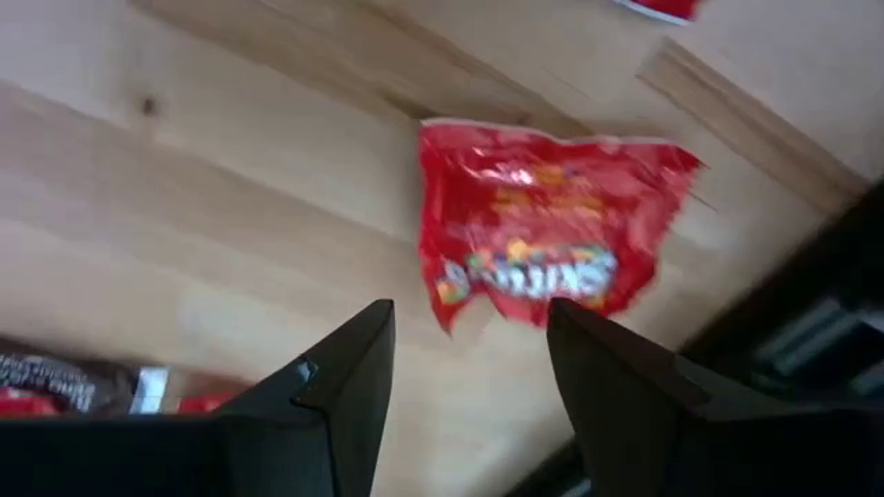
gripper translation to the red packet at (550, 209): 2.1 centimeters to the right, 2.1 centimeters up and 2.9 centimeters forward
